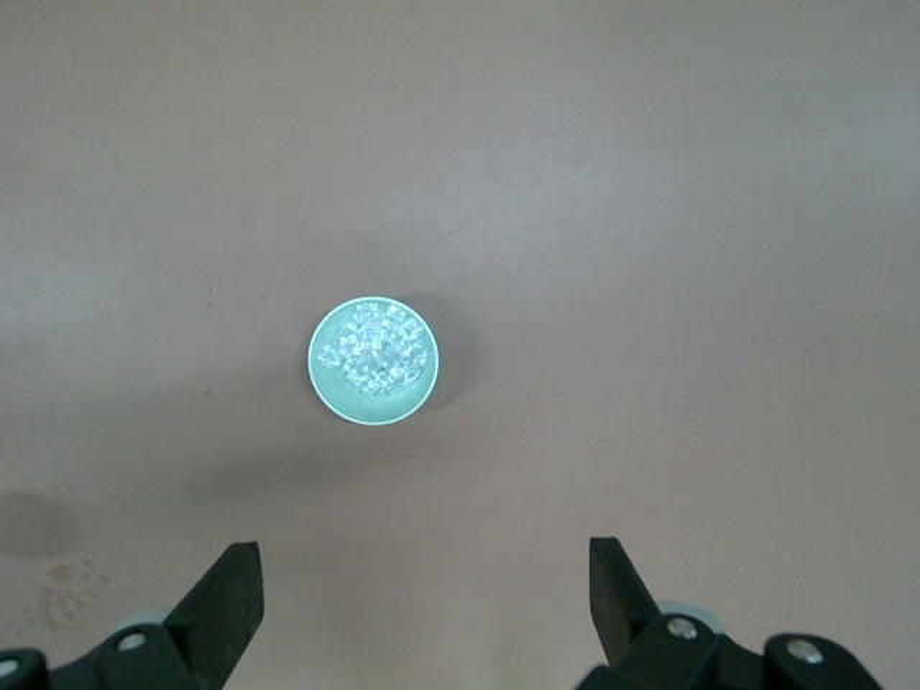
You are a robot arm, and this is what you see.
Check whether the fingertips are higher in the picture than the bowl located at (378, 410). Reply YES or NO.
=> NO.
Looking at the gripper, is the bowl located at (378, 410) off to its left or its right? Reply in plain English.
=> Should be left.
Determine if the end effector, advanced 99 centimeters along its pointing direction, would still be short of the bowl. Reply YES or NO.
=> NO
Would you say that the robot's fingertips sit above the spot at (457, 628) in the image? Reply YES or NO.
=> YES.
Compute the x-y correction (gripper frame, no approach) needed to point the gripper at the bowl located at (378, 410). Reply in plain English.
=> Go 7.6 centimeters left and 5.9 centimeters down.
